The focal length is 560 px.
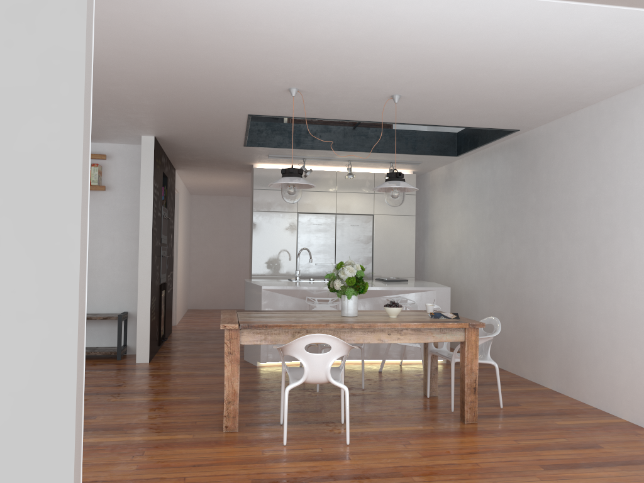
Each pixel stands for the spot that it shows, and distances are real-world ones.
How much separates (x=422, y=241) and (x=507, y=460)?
555cm

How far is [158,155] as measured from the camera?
6.56m

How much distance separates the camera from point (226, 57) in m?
3.69

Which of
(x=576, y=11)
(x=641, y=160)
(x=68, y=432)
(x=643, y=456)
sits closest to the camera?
(x=68, y=432)

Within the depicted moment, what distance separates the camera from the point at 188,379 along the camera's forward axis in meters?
5.35

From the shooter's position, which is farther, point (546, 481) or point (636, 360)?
point (636, 360)

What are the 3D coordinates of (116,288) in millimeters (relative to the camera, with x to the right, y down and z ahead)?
(-2444, 556, 6619)

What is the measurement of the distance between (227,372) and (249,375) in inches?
72.2

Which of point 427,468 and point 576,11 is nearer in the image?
point 576,11

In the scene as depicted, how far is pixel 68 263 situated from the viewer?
1.85 meters

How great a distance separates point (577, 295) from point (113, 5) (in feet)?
13.7

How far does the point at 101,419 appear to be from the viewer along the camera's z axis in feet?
13.2

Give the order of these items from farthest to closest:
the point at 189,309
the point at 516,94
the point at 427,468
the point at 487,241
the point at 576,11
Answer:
the point at 189,309 > the point at 487,241 > the point at 516,94 > the point at 427,468 > the point at 576,11

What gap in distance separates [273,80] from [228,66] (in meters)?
0.41

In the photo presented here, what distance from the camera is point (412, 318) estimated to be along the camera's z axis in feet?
14.0

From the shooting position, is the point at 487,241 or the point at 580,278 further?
the point at 487,241

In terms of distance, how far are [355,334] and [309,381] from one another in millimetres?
521

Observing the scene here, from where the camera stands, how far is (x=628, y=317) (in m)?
4.20

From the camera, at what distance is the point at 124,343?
6621mm

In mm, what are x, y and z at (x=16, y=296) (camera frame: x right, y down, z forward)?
(-995, 179, 1818)

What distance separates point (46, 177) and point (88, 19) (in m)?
0.56

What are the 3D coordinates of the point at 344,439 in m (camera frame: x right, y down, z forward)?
(0.15, 1.30, 3.67)

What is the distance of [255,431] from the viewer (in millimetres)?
3795
